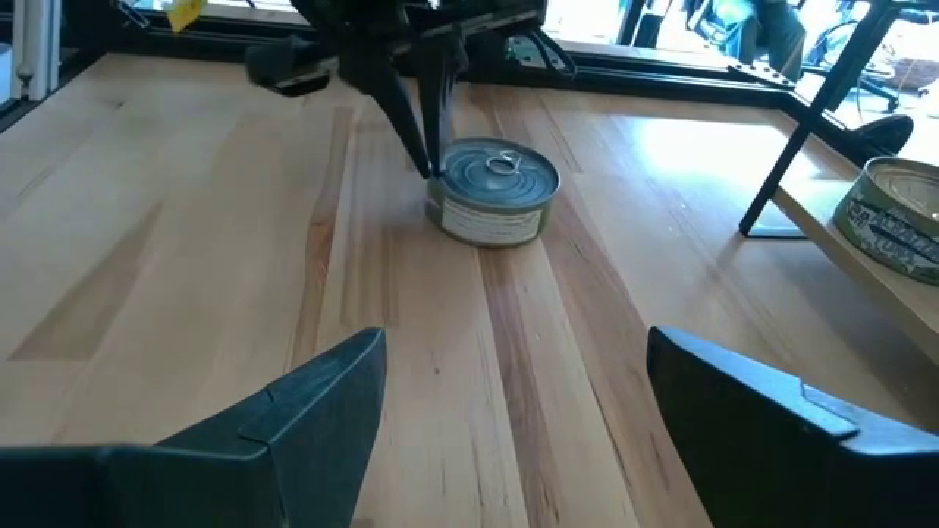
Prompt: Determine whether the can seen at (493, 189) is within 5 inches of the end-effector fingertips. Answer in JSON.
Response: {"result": false}

